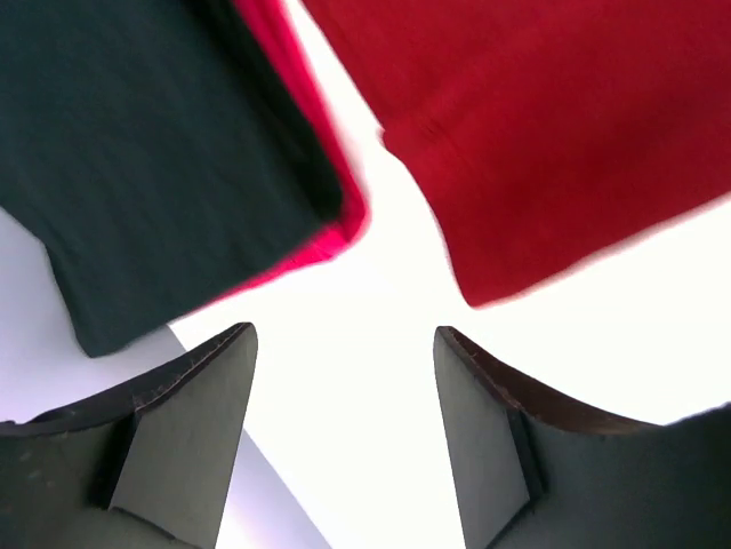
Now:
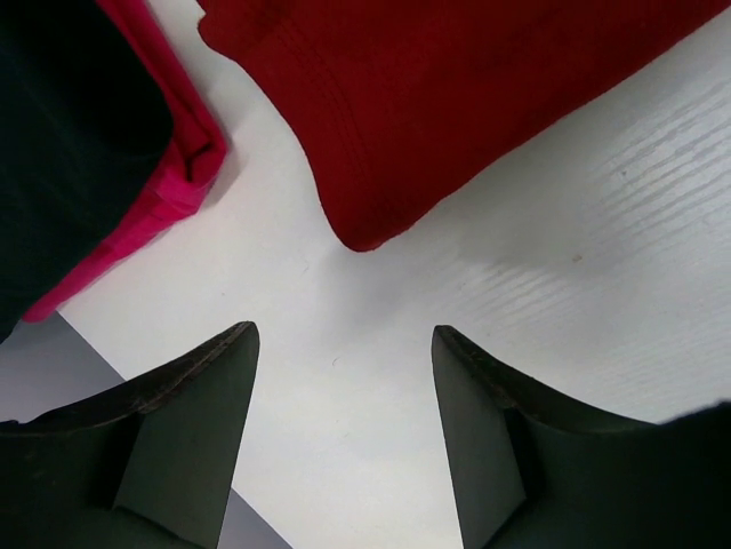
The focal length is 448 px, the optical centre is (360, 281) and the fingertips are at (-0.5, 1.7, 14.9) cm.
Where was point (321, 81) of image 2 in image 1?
[463, 178]
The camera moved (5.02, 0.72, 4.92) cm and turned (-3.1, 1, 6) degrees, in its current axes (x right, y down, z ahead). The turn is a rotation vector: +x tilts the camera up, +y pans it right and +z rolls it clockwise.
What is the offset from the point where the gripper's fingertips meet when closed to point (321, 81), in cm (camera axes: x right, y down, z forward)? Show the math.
Match in image 1: (463, 178)
Lens distortion: small
Without the rotation = (463, 178) rotated by (3.1, -1, -6) degrees = (444, 143)
Shift in x = 444 - 321 = 123 px
Pixels from centre = 444 - 360 = 84 px
Depth = (focal length * move right - pixels from centre * move ahead) / shift = (448 * 5.02 - 84 * 4.92) / 123 = (2248.96 - 413.28) / 123 = 1835.68 / 123 = 14.9 cm
Right of the camera = (x - centre x) * depth / focal length = (321 - 360) * 14.9 / 448 = -1.3 cm
Down from the camera = (y - centre y) * depth / focal length = (81 - 281) * 14.9 / 448 = -6.7 cm
From the fingertips = (right, down, depth) - fingertips = (-1.3, -6.7, 14.9) - (-0.5, 1.7, 14.9) = (-0.8, -8.4, 0.0) cm
Between the fingers? no
